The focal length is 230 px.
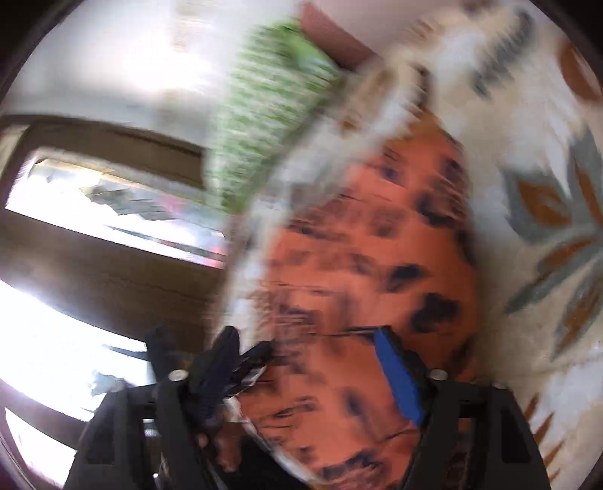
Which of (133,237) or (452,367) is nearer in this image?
(452,367)

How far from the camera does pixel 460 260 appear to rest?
0.107 m

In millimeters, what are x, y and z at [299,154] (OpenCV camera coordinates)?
(-11, -212, 413)

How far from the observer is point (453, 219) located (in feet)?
0.358

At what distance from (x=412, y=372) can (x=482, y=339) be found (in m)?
0.073

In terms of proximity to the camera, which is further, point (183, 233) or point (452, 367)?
point (183, 233)

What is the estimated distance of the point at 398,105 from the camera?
0.742 ft

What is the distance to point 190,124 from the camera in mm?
931

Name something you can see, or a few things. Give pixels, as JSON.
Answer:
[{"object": "garment", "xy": [377, 264]}]

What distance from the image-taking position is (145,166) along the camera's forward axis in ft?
2.828

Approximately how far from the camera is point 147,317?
86.4 cm

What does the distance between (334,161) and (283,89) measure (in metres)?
0.191

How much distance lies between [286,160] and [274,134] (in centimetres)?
6.4

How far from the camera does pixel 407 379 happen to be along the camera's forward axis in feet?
0.240

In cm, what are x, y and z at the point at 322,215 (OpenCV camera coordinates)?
(1.5, -4.4, 20.7)

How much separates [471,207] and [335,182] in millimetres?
196

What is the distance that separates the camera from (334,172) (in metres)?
0.307

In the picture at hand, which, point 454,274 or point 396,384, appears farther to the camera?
point 454,274
